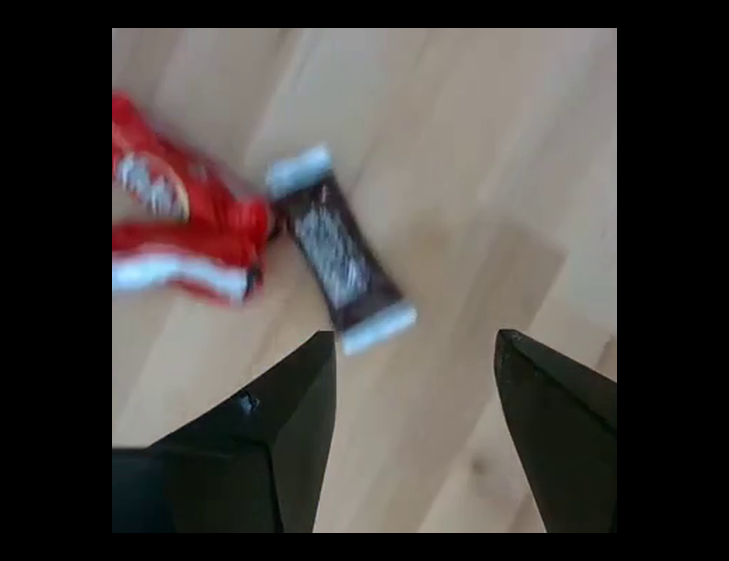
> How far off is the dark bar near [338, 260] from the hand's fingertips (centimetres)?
7.2
